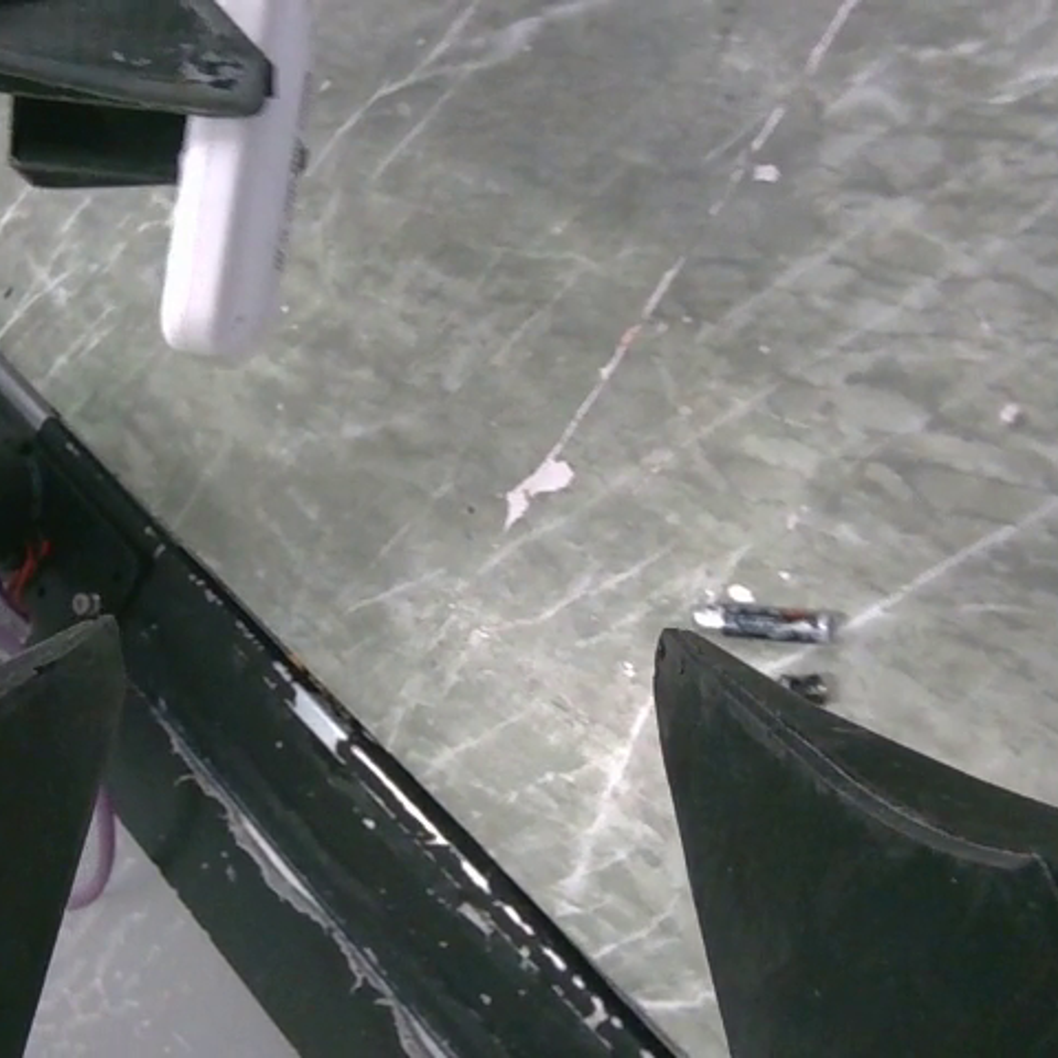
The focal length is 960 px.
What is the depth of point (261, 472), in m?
0.429
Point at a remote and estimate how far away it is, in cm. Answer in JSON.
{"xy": [230, 199], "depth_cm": 20.8}
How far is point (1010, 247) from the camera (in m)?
0.282
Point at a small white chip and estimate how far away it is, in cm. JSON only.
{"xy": [541, 477], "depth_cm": 35.6}
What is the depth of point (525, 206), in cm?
36.9
